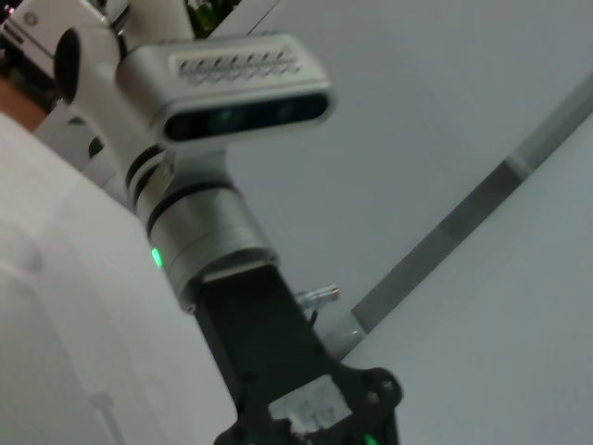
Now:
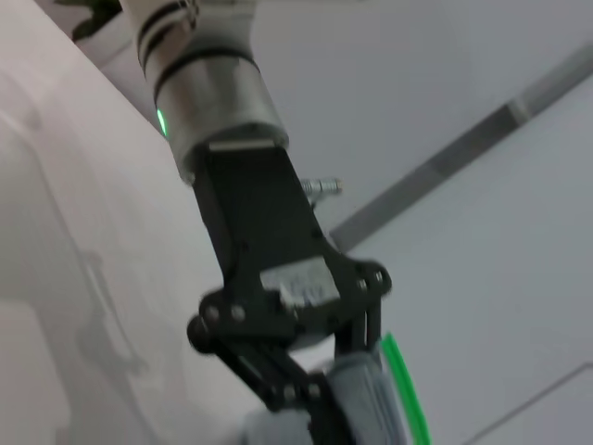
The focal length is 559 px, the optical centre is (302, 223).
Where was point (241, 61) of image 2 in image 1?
[221, 191]
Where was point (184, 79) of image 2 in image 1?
[172, 216]
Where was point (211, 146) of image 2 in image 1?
[205, 278]
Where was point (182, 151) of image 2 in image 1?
[178, 286]
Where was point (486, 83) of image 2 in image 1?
[479, 149]
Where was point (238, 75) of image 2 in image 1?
[220, 206]
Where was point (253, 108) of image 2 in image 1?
[238, 235]
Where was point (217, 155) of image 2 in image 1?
[212, 284]
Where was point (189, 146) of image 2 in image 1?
[184, 282]
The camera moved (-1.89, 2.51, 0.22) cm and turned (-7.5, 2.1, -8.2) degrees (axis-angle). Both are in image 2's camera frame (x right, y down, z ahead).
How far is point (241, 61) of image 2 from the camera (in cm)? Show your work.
Match in image 1: (221, 191)
Lens distortion: small
Corrected for the turn = (221, 191) rotated by (7.5, -2.1, 8.2) degrees = (209, 103)
Shift in y = 103 − 61 = 42 px
Pixels from centre = 103 − 223 = -120 px
Depth = (focal length × move down − pixels from centre × move ahead) / shift = (559 × 2.51 − (-120) × 0.22) / 42 = (1403.09 − (-26.4)) / 42 = 1429.49 / 42 = 34.0 cm
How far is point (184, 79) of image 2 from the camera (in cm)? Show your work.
Match in image 1: (172, 216)
Lens distortion: small
Corrected for the turn = (172, 216) rotated by (7.5, -2.1, 8.2) degrees = (156, 122)
Shift in y = 122 − 79 = 43 px
Pixels from centre = 122 − 223 = -101 px
Depth = (focal length × move down − pixels from centre × move ahead) / shift = (559 × 2.51 − (-101) × 0.22) / 43 = (1403.09 − (-22.22)) / 43 = 1425.31 / 43 = 33.1 cm
